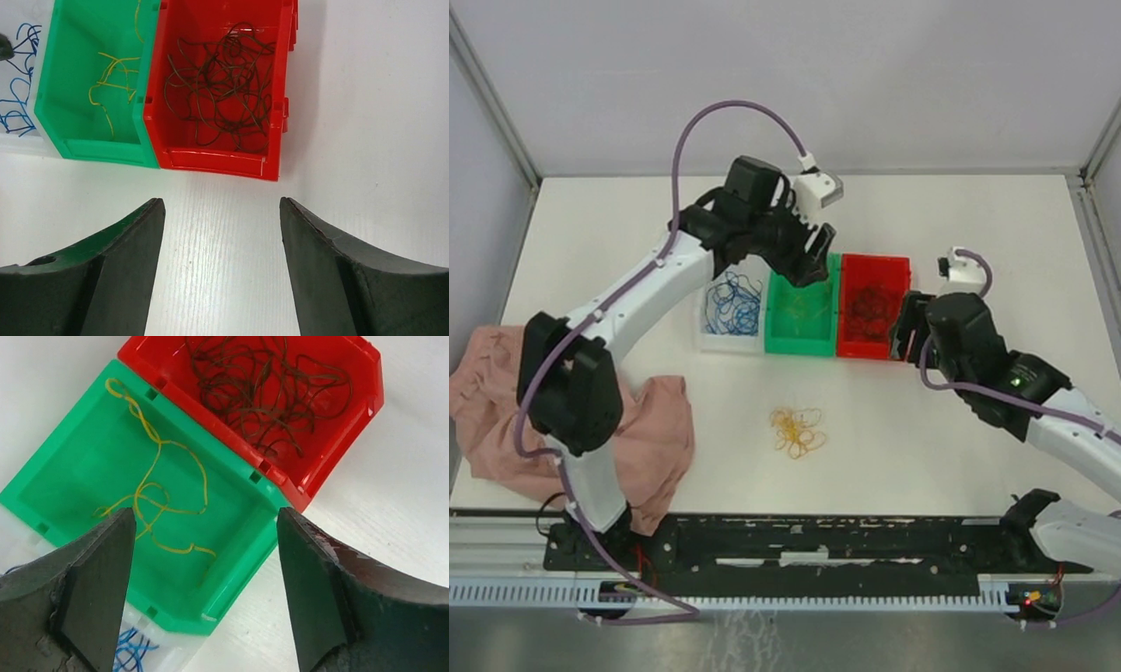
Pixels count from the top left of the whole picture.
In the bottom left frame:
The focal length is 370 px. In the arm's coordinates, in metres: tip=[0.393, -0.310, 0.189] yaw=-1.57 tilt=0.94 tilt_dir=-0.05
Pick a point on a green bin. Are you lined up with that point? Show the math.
Green bin: pixel (55, 475)
Spot straight below the gripper: (194, 500)
Error right in the image ≈ -0.101 m
Error up in the image ≈ 0.020 m
Image right, in the arm's axes = (cos(yaw), sin(yaw)) = (cos(-1.57), sin(-1.57)) = (0.001, -1.000)
Image up, in the arm's axes = (-sin(yaw), cos(yaw)) = (1.000, 0.001)
Move = error right × image right + error up × image up = -0.101 × (0.001, -1.000) + 0.020 × (1.000, 0.001) = (0.020, 0.101) m
Goal = tip + move = (0.393, -0.310) + (0.020, 0.101) = (0.413, -0.209) m
Length of the move = √(0.020² + 0.101²) = 0.103 m
Lined up (within 0.02 m)? 0.103 ≥ 0.02, so no
